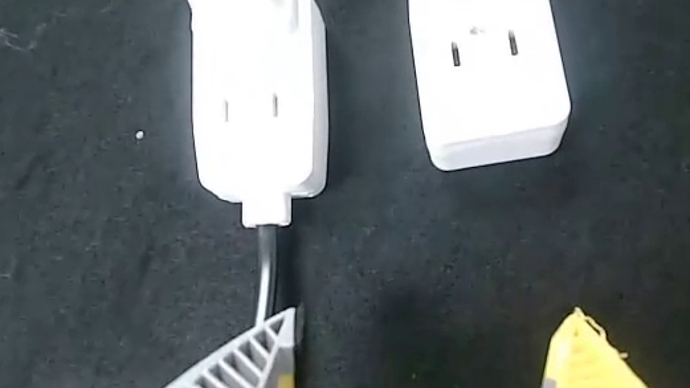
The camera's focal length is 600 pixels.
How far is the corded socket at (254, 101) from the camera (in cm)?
14.1
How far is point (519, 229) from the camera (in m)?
0.14
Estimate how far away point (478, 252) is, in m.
0.14
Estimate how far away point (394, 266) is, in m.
0.14
